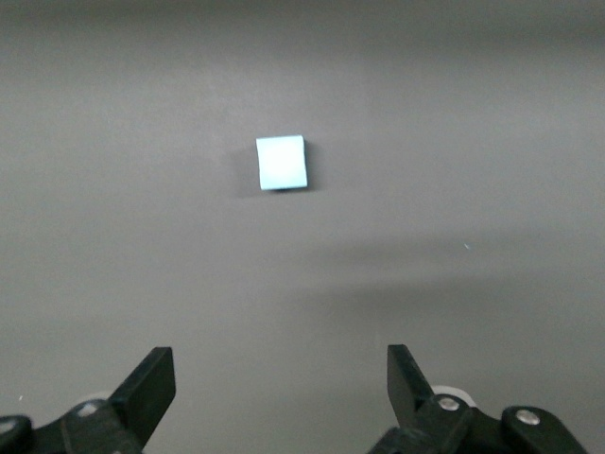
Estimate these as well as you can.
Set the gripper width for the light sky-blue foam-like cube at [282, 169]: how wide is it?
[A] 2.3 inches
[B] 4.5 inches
A
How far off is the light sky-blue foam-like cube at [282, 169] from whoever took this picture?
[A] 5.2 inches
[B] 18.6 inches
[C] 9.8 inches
B
